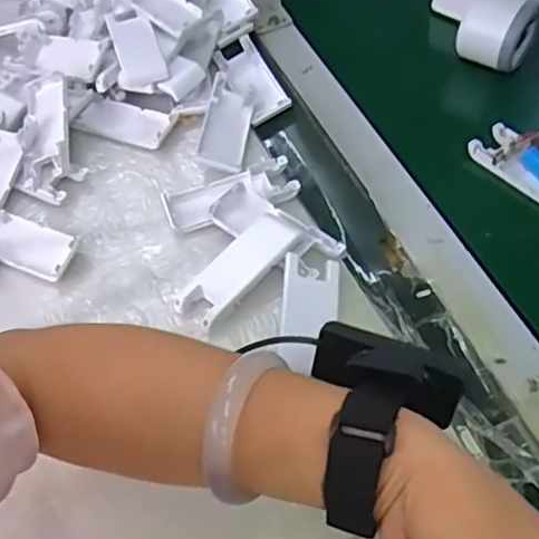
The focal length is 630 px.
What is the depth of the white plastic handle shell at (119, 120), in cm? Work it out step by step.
Edges: (79, 113), (169, 133)
Physical size ≈ 8.1 cm
Size in pixels = √((169 - 79)² + (133 - 113)²) = 92 px
Depth = focal length × physical size / size in pixels = 630 × 8.1 / 92 = 55.5 cm
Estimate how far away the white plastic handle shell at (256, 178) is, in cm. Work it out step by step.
Edges: (169, 223), (296, 181)
Physical size ≈ 10.6 cm
Size in pixels = √((296 - 169)² + (223 - 181)²) = 134 px
Depth = focal length × physical size / size in pixels = 630 × 10.6 / 134 = 49.8 cm
